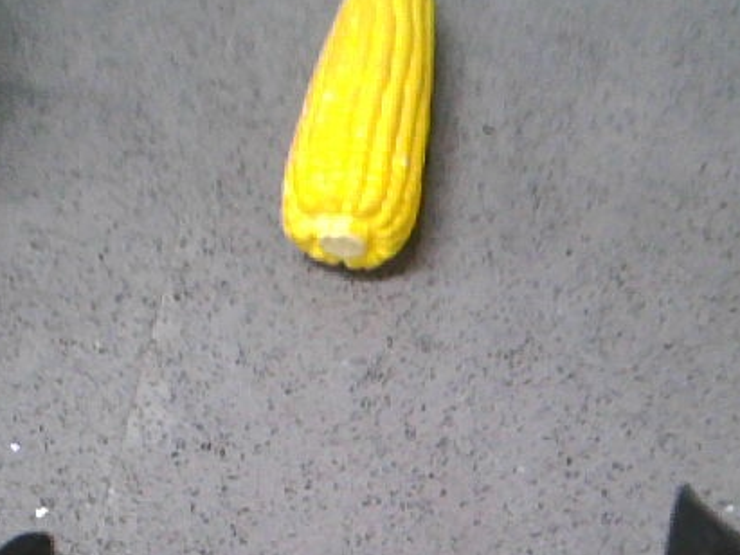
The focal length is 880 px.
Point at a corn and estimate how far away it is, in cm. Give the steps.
Pixel: (355, 164)
Endpoints: (307, 99), (429, 113)
Size in pixels = sqrt((429 - 307)**2 + (113 - 99)**2) = 123 px
Physical size ~ 4.7 cm
Depth = focal length * physical size / size in pixels = 880 * 4.7 / 123 = 33.6 cm
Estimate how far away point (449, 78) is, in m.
0.402
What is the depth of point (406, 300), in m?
0.333
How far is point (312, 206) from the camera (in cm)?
31.4
